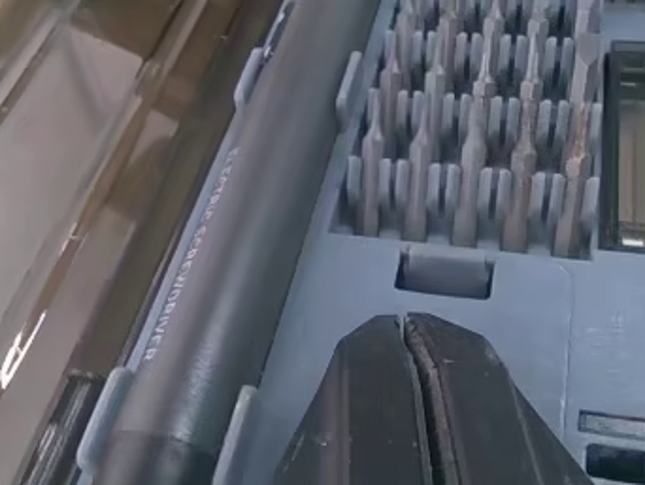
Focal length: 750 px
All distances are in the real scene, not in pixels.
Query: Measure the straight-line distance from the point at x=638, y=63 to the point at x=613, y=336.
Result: approx. 60 millimetres
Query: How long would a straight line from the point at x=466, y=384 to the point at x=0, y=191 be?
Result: approx. 122 millimetres
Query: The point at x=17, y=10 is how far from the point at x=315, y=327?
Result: approx. 139 millimetres
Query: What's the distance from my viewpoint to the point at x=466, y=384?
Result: approx. 74 millimetres
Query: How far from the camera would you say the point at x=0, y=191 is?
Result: approx. 160 millimetres
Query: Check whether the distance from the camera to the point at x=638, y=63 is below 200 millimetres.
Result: yes
